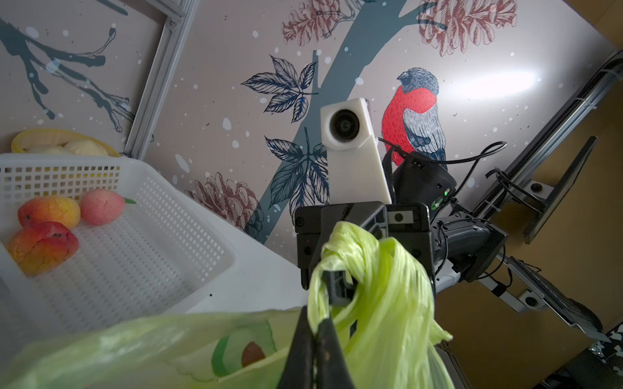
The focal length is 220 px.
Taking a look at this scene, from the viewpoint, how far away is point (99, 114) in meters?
0.592

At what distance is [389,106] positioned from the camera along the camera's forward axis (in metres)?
0.630

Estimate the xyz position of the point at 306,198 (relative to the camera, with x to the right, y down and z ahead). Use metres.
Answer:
(-0.013, 0.025, 0.729)

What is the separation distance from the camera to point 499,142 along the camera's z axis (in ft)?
2.048

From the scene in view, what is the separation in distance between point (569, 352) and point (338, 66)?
1296 millimetres

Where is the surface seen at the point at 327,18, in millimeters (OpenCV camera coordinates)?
(48, -430, 584)

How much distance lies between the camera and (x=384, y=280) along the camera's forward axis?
9.6cm

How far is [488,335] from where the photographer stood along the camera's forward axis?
841 millimetres

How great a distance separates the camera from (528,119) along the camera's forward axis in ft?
1.989

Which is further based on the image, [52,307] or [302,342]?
[52,307]

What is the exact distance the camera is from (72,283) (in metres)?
0.338

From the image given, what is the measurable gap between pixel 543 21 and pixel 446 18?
0.763ft

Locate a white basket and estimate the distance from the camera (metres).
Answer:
(152, 236), 0.483 metres

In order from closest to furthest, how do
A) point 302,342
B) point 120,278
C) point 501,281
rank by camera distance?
point 302,342 → point 120,278 → point 501,281

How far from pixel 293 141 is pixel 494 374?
1192 mm

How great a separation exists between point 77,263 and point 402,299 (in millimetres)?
507

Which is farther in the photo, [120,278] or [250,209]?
[250,209]

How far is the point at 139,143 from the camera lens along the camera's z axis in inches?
27.87
